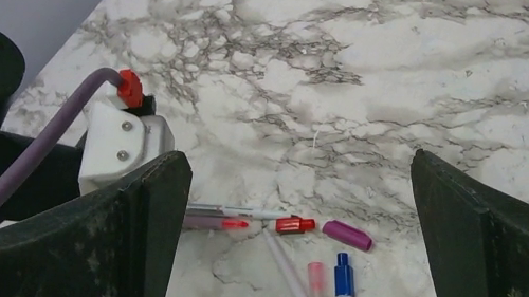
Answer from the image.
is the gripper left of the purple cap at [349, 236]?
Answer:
Yes
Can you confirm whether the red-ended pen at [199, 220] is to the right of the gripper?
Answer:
No
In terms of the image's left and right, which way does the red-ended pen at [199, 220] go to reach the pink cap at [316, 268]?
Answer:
right
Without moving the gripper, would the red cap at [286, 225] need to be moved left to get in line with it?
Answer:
No
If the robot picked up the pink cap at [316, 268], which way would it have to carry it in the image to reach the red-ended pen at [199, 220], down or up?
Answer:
up
